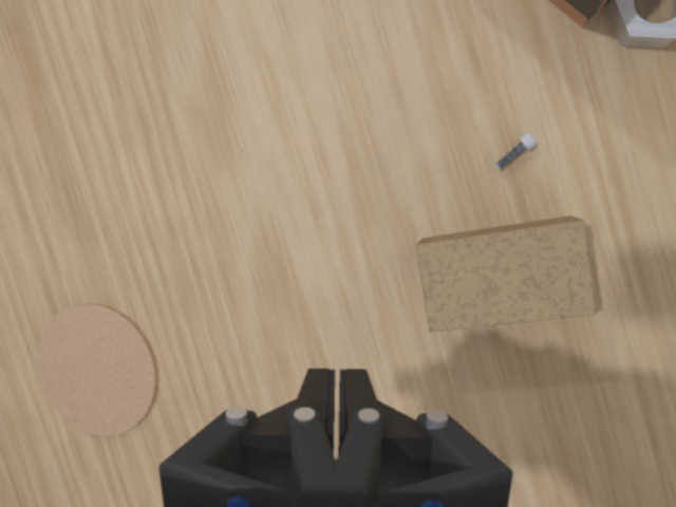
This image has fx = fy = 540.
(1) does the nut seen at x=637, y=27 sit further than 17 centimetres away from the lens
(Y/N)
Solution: Y
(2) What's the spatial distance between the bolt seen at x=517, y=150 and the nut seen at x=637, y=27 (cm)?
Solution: 7.1
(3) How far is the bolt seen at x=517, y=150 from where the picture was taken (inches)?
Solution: 10.5
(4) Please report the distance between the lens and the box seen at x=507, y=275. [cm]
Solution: 24.5
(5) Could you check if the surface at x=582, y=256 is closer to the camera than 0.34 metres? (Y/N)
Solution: Y
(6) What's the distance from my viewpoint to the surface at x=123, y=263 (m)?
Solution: 0.336
